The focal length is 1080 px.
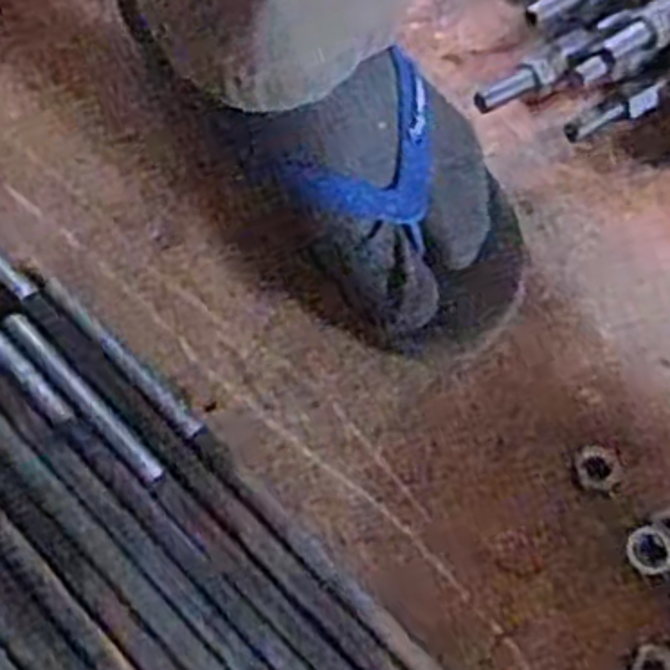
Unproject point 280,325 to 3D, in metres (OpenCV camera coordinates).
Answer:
(-0.025, -0.005, 0.495)

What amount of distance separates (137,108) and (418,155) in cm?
15.1

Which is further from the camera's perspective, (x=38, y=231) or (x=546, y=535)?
(x=38, y=231)

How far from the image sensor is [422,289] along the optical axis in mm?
475

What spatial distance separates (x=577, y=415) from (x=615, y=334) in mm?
50

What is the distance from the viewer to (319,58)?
1.446 feet

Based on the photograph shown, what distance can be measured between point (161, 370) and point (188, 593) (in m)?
0.10

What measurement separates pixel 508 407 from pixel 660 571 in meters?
0.09

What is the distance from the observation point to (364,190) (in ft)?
1.57

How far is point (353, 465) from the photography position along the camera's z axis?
0.47m

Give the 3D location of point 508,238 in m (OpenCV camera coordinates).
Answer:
(0.081, -0.045, 0.507)

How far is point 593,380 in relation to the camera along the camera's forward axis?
19.28 inches

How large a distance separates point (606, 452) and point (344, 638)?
13.9 cm

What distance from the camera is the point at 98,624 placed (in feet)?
1.36

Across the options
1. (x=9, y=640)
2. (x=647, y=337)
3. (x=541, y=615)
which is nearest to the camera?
(x=9, y=640)

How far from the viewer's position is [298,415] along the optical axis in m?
0.48

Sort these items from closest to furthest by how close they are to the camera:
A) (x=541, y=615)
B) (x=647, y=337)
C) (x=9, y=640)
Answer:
(x=9, y=640) < (x=541, y=615) < (x=647, y=337)

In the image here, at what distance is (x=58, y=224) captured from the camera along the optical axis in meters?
0.51

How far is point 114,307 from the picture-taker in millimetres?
492

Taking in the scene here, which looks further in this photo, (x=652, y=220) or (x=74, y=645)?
(x=652, y=220)

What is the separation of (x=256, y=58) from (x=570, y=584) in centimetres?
24.6

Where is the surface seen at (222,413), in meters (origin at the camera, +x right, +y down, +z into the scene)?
(-0.049, 0.034, 0.473)

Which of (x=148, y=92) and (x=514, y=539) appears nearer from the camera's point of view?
(x=514, y=539)
